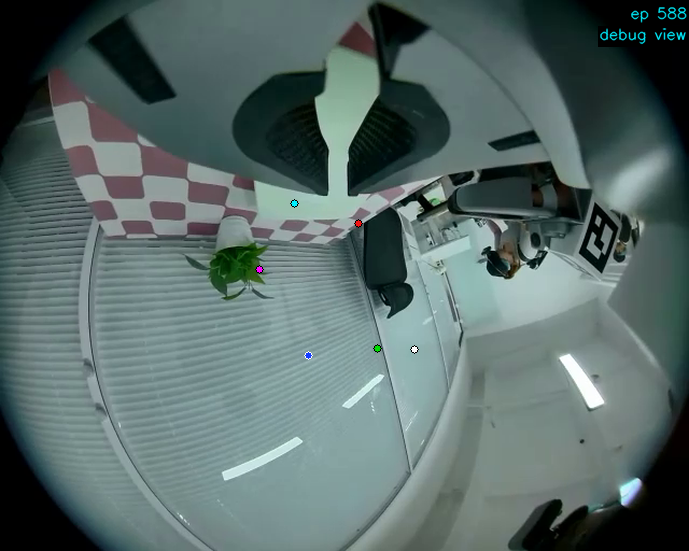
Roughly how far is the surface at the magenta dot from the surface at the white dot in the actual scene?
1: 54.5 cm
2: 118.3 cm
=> 2
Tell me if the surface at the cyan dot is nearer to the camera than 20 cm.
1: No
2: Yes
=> 1
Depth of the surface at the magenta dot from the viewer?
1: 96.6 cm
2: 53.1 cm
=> 2
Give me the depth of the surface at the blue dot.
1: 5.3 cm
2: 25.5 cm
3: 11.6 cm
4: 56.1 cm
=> 4
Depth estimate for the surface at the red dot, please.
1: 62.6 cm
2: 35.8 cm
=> 1
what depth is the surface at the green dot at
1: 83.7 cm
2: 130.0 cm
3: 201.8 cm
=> 1
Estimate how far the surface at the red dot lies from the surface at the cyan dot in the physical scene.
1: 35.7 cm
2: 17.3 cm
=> 1
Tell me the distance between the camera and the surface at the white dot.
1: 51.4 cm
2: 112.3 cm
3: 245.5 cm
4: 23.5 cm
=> 2
